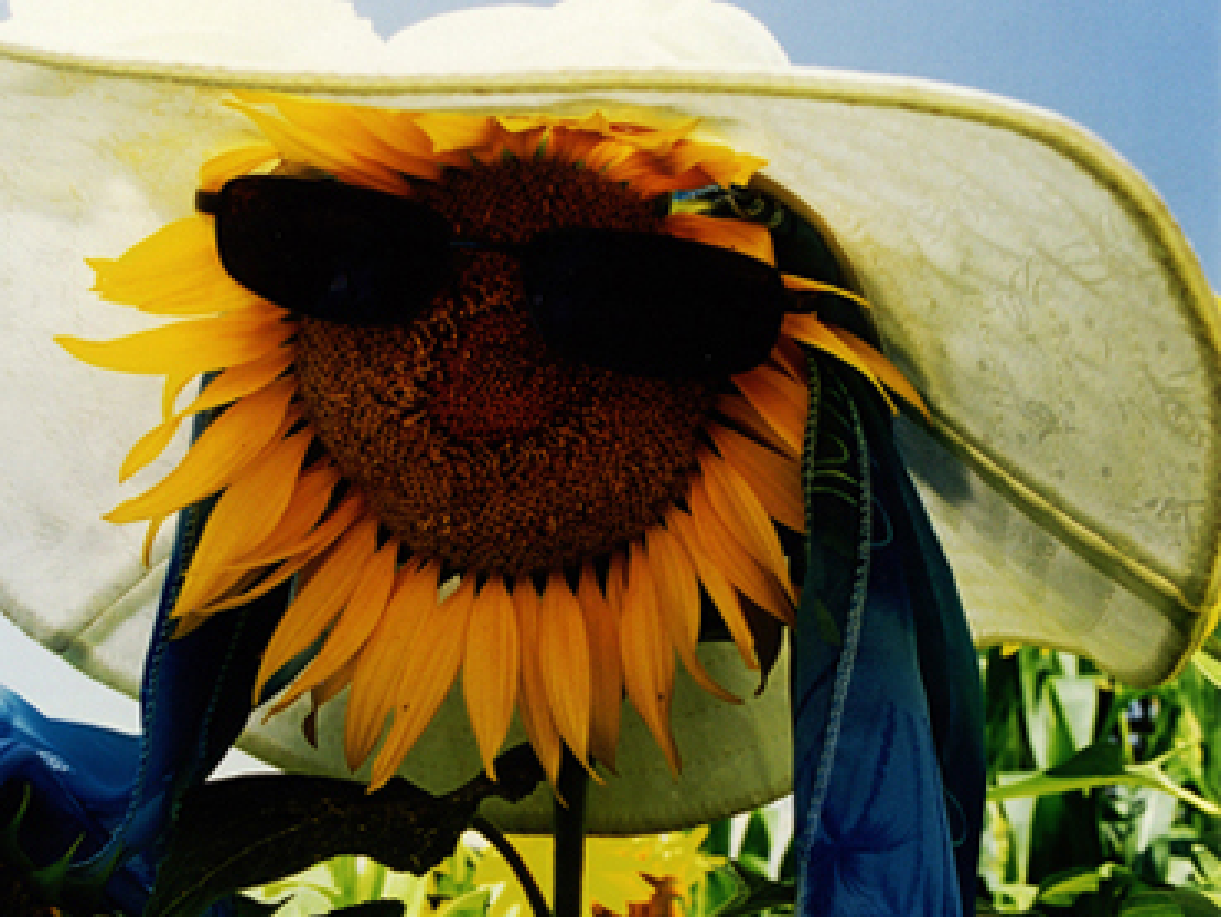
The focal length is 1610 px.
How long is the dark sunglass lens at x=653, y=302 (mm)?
58 millimetres end to end.
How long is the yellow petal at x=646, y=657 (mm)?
59 millimetres end to end.
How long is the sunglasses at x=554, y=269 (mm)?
135 millimetres end to end.
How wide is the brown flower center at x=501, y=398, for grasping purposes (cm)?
Probably around 9.7 centimetres.
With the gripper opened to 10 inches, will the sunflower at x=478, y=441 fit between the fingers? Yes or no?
yes
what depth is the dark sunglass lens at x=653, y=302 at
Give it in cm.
The camera is 36.1 centimetres from the dark sunglass lens at x=653, y=302.
